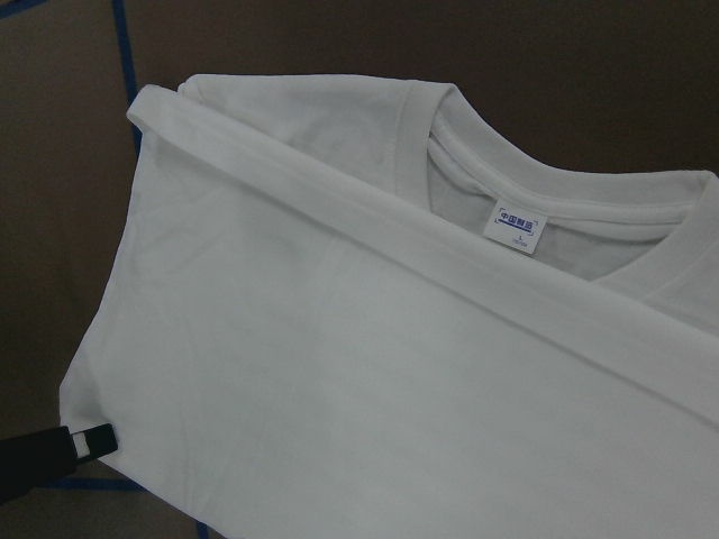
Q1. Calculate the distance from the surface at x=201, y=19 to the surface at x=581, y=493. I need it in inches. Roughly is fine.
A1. 15 inches

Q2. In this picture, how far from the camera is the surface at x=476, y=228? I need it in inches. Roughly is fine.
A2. 12 inches

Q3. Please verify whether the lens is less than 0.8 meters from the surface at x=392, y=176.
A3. yes

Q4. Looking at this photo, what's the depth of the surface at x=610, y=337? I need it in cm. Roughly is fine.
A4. 30 centimeters

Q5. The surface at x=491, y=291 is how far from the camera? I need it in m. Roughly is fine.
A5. 0.32 meters

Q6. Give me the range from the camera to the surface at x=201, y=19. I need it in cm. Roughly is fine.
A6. 35 centimeters

